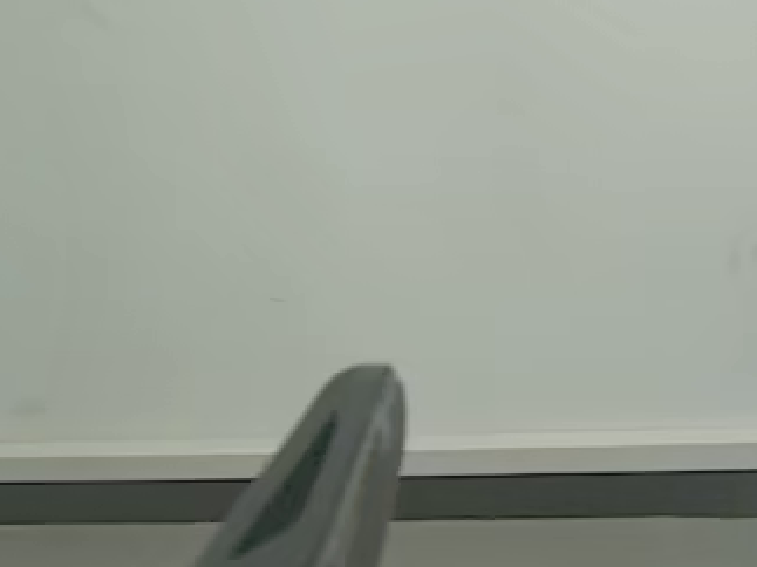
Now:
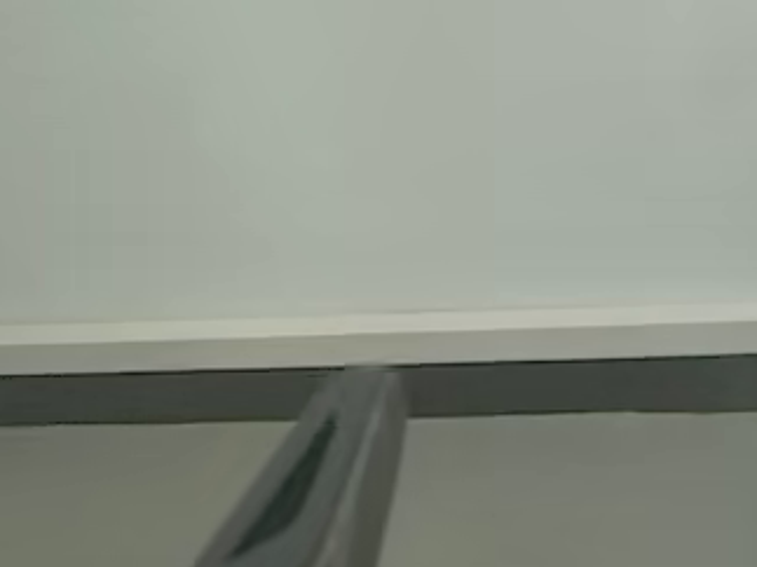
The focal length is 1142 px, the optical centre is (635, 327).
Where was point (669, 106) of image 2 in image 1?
[702, 280]
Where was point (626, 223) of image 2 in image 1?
[668, 366]
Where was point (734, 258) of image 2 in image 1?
[750, 394]
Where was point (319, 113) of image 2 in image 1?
[444, 282]
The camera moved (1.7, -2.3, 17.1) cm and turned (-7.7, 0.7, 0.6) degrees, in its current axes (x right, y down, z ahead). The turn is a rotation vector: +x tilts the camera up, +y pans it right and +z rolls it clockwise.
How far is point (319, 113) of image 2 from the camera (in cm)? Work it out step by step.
In image 1: (444, 282)
Lens distortion: small
Without the rotation = (444, 282) rotated by (7.7, -0.7, -0.6) degrees = (425, 128)
Shift in x = 425 - 319 = 106 px
Pixels from centre = 425 - 635 = -210 px
Depth = (focal length * move right - pixels from centre * move ahead) / shift = (1142 * 1.7 - (-210) * 17.1) / 106 = (1941.4 - (-3591)) / 106 = 5532.4 / 106 = 52.2 cm
